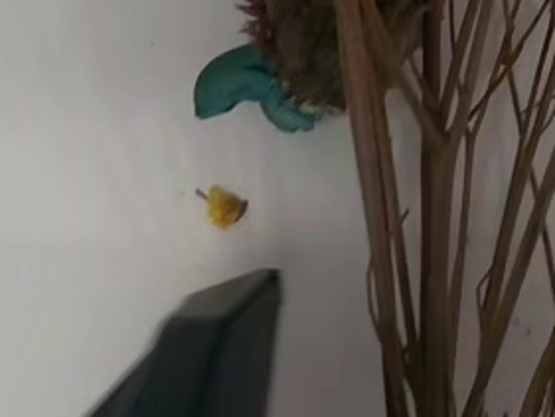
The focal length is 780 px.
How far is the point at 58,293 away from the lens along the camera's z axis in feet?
0.414

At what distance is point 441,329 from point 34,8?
88 mm

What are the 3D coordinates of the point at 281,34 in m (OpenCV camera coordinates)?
(0.001, -0.025, 0.115)

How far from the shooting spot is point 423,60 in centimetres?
11.6

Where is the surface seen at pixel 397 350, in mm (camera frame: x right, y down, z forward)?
(16, 19, 103)

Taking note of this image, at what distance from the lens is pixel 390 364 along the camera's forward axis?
4.06 inches

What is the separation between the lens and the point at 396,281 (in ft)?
0.365

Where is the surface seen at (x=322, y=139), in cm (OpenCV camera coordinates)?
(0.8, -1.1, 12.8)

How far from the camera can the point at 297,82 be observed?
11.6cm

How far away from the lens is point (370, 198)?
0.365ft

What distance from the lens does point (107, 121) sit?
0.436ft

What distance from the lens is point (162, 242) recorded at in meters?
0.127

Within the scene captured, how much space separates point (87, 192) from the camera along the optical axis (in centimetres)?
13.0
